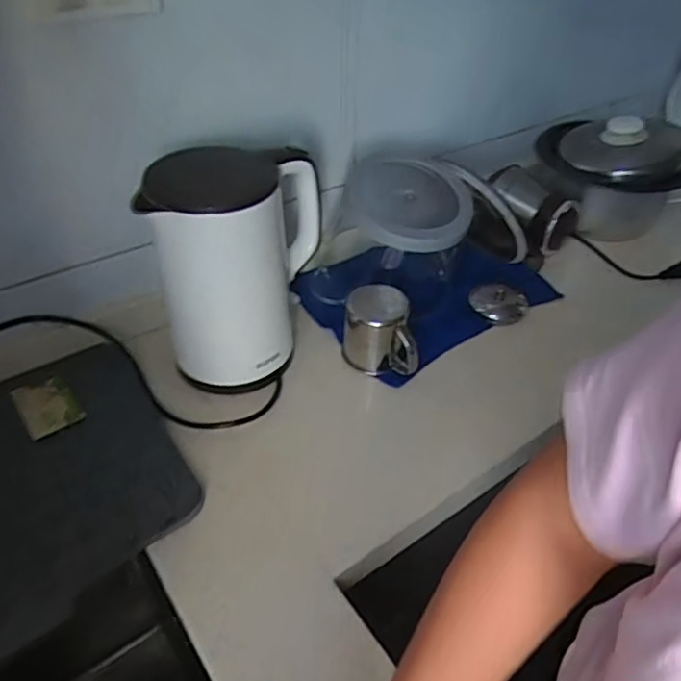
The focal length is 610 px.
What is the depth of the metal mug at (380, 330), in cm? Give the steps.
Endpoints: (376, 284), (376, 376)
Physical span: about 11.1 cm
Span in pixels = 376 - 284 = 92 px
Distance from the camera = focal length * physical span / span in pixels = 610 * 11.1 / 92 = 73.6 cm
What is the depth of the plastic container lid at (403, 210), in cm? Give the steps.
Endpoints: (348, 207), (473, 207)
Physical span: about 15.2 cm
Span in pixels = 473 - 348 = 125 px
Distance from the camera = focal length * physical span / span in pixels = 610 * 15.2 / 125 = 74.2 cm
